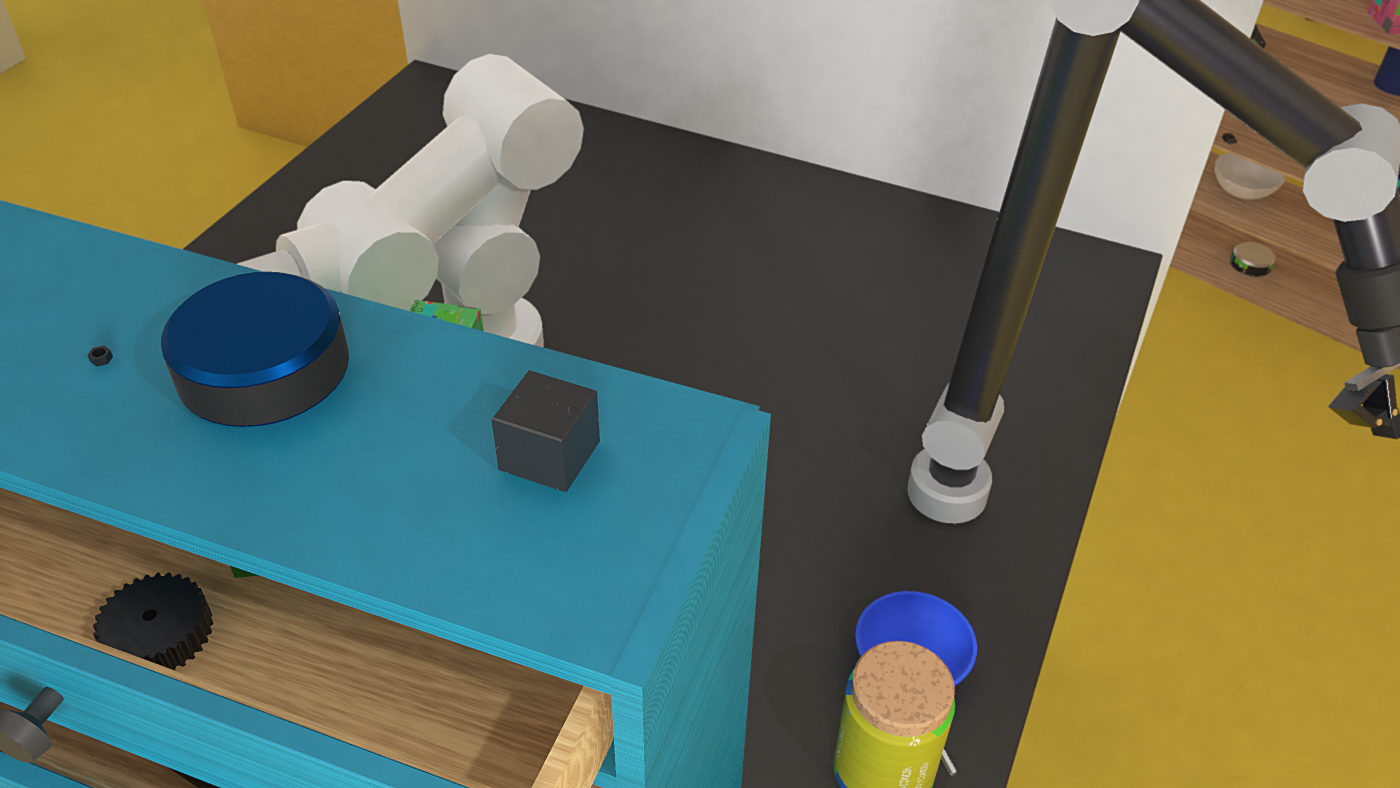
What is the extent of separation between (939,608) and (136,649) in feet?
2.126

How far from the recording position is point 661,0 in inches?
58.33

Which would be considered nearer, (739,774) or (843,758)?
(739,774)

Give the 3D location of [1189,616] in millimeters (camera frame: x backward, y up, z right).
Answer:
(-2021, -360, 791)

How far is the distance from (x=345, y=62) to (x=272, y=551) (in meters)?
2.366

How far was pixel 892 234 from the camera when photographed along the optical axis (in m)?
1.440

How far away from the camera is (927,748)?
34.04 inches

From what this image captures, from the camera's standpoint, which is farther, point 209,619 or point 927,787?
point 927,787

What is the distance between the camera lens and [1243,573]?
2.086 metres

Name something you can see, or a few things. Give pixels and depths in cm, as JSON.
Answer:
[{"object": "can", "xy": [255, 348], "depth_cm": 60.0}, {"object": "cube", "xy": [546, 430], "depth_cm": 56.3}]

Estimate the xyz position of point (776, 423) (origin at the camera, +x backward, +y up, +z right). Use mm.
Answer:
(-1219, -29, 75)

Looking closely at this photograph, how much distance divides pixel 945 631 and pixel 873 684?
188 mm

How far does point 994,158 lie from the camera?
1433 millimetres

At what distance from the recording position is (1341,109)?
82.2 centimetres

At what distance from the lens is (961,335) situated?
51.82 inches

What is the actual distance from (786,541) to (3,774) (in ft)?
2.187

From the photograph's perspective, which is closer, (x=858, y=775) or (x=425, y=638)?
(x=425, y=638)

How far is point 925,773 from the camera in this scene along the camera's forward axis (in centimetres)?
89.3
